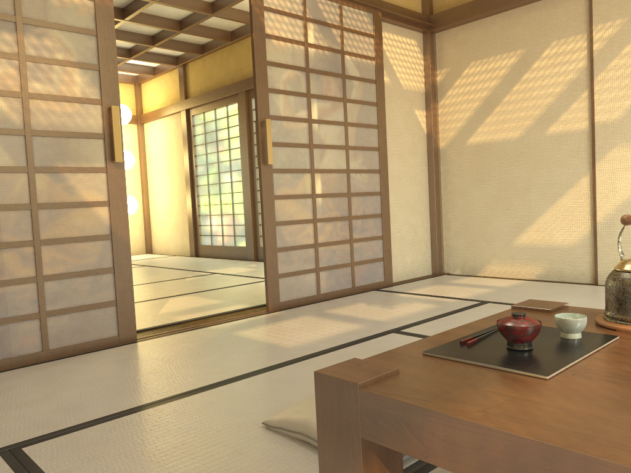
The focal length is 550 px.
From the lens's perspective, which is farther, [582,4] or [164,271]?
[164,271]

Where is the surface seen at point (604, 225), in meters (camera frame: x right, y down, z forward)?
(2.15, -0.08, 4.08)

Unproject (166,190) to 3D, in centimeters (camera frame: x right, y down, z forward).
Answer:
(-243, -75, 893)

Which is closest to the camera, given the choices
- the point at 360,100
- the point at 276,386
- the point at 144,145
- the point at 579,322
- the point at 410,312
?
the point at 579,322

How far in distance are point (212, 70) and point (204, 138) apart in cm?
97

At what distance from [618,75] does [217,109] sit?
5225 millimetres

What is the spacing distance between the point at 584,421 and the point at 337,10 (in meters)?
3.83

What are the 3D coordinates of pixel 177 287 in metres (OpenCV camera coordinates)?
(-1.29, 0.47, 5.08)

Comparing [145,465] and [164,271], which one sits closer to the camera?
[145,465]

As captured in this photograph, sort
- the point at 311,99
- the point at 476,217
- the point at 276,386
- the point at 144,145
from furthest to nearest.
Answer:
the point at 144,145 → the point at 476,217 → the point at 311,99 → the point at 276,386

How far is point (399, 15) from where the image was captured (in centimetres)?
459

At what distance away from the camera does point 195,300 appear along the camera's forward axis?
4.31m

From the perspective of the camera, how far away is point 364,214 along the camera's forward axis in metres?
4.35

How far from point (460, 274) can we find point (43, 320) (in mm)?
3554

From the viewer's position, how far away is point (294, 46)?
3834mm

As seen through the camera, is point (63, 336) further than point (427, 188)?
No

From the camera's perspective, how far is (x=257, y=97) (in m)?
3.61

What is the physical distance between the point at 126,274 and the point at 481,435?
2.50m

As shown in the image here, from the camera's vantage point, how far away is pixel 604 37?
157 inches

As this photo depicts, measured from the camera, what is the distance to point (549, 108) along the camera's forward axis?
4.33 m

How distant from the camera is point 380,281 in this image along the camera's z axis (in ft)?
14.7

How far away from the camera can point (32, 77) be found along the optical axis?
269 centimetres

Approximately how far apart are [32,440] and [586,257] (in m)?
3.91
